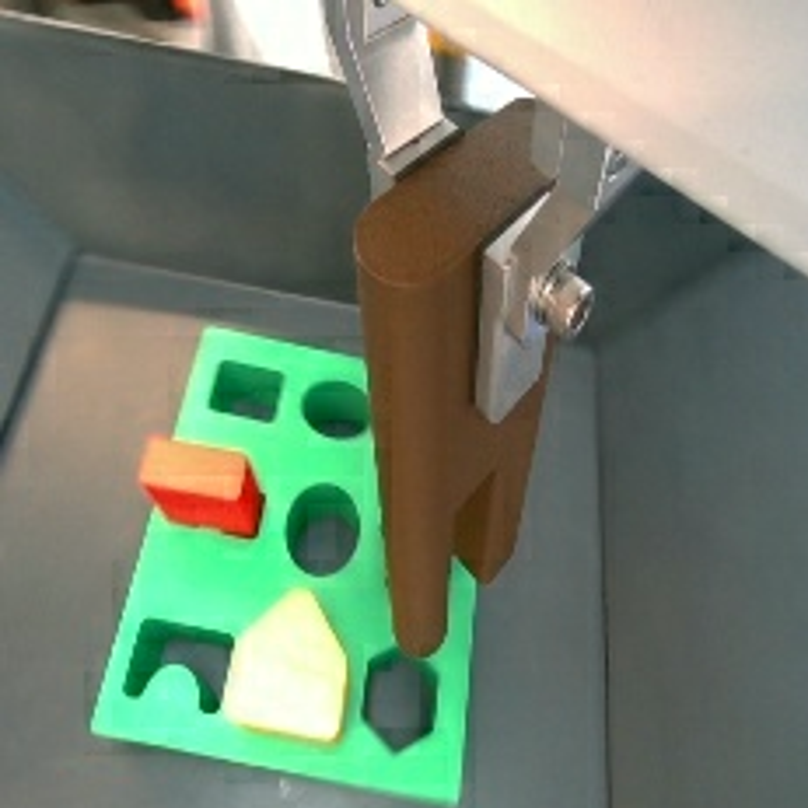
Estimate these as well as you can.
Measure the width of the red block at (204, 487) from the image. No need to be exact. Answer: 5 cm
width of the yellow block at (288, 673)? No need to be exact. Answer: 6 cm
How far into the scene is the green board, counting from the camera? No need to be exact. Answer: 41 cm
